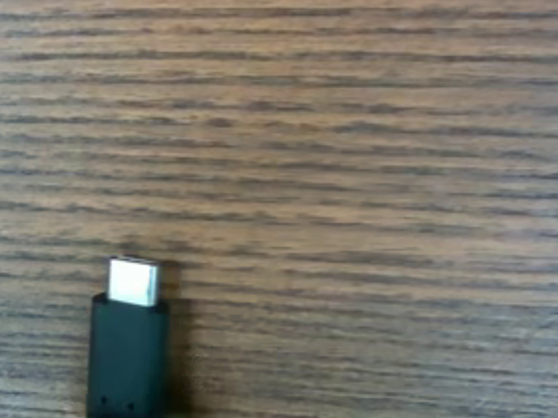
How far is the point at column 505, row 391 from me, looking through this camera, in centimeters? approx. 10.9 cm
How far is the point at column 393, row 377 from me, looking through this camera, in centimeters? approx. 10.7 cm
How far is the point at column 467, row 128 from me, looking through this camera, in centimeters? approx. 10.1 cm
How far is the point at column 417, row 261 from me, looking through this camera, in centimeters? approx. 10.4 cm
